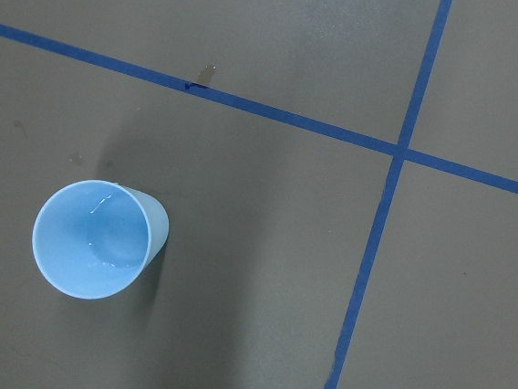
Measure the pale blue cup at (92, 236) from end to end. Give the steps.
Physical size ≈ 7.9 cm
Edges: (53, 286), (132, 189)
Size in the image = sqrt((132 - 53)^2 + (286 - 189)^2) = 125 px
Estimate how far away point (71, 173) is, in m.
0.35
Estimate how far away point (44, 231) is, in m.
0.28
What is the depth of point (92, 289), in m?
0.28
